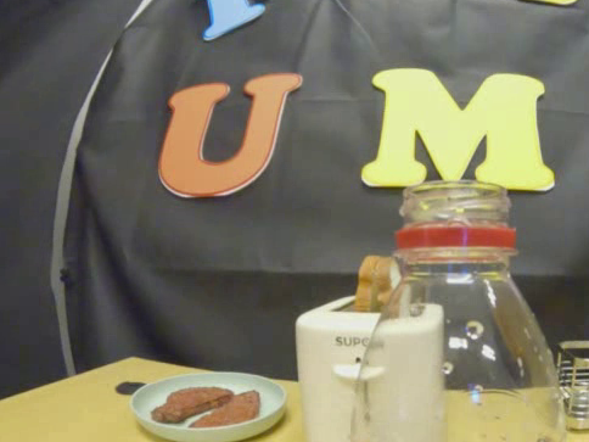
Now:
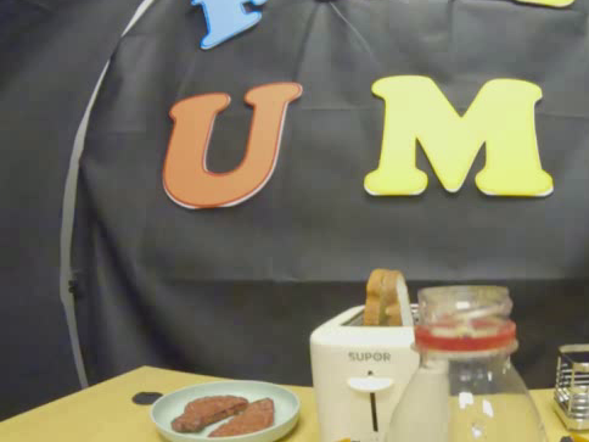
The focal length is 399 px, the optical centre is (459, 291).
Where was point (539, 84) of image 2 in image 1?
[542, 80]
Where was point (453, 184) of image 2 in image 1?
[452, 177]
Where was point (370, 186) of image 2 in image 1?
[368, 178]
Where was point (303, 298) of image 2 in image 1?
[295, 290]
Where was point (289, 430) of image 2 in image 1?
[273, 423]
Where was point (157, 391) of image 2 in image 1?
[140, 381]
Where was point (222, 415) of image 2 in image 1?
[205, 407]
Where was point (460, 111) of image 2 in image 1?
[461, 104]
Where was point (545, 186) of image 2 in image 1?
[547, 181]
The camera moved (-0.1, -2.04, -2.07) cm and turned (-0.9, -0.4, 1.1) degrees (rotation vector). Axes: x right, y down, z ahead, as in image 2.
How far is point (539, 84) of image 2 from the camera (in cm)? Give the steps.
Match in image 1: (542, 80)
Lens distortion: too large to triangulate
Estimated depth ≈ 69.9 cm
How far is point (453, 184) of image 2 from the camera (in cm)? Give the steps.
Match in image 1: (452, 177)
Lens distortion: too large to triangulate
Estimated depth ≈ 68.0 cm
